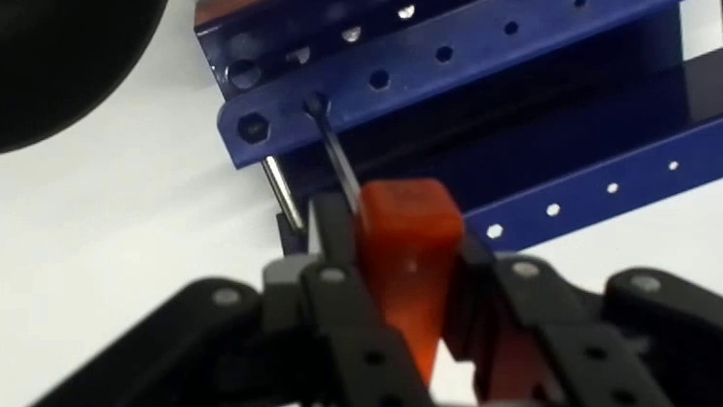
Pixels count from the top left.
Operator: I'm checking: the surface at x=236, y=30 further than 200 millimetres from the camera?
[1] No
[2] Yes
Robot: [2] Yes
Operator: I'm checking: the surface at x=193, y=117 further than 600 millimetres from the camera?
[1] No
[2] Yes
Robot: [1] No
Operator: I'm checking: the surface at x=94, y=187 further than 200 millimetres from the camera?
[1] Yes
[2] No
Robot: [1] Yes
Operator: I'm checking: the surface at x=244, y=243 further than 500 millimetres from the camera?
[1] No
[2] Yes
Robot: [1] No
